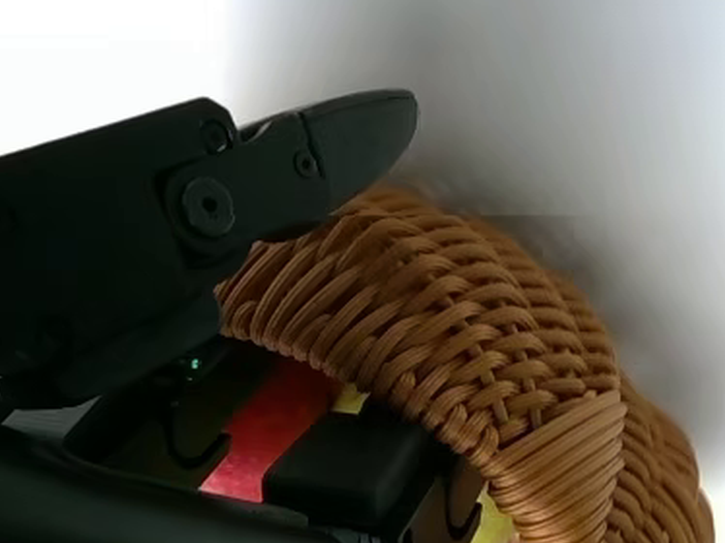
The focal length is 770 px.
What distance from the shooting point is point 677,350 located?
0.20 meters

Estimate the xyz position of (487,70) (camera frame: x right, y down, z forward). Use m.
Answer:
(0.027, -0.042, 0.167)

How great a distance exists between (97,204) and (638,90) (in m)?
0.12

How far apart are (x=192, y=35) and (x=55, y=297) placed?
12.7cm

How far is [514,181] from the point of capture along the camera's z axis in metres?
0.19

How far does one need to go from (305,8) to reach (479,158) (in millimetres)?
52

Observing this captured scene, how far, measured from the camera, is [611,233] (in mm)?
186

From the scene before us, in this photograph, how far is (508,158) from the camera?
0.594 ft

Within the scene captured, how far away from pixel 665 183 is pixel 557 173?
2.4cm

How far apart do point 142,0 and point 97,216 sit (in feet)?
0.41

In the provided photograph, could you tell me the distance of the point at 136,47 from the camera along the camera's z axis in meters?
0.20

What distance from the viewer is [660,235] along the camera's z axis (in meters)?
0.18

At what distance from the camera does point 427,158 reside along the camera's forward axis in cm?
19.0

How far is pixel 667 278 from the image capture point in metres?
0.19

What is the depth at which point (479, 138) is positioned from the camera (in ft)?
0.59

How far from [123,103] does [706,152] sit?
15.0cm

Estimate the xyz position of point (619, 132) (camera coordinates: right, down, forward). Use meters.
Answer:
(0.055, -0.029, 0.166)

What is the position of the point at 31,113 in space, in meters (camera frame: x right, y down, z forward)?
(-0.100, -0.048, 0.235)
